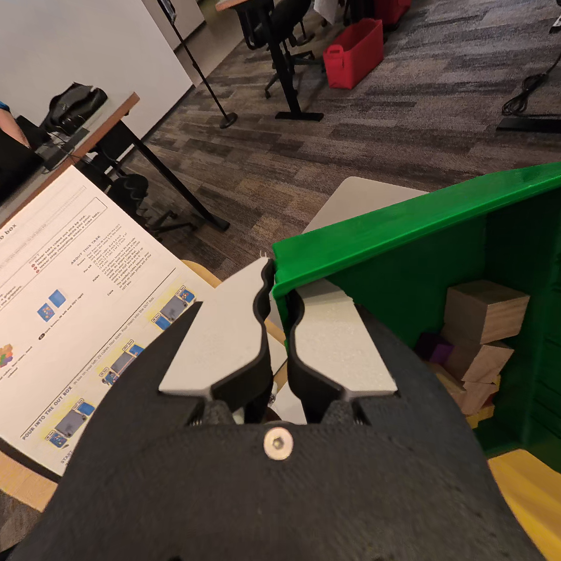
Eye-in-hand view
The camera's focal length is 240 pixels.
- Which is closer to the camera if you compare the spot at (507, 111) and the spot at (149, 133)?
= spot at (507, 111)
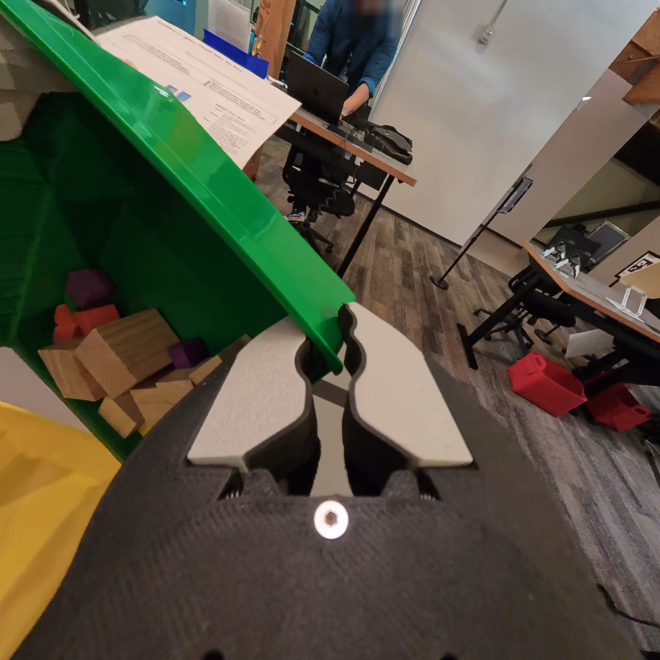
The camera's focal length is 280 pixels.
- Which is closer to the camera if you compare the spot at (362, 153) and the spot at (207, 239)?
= spot at (207, 239)
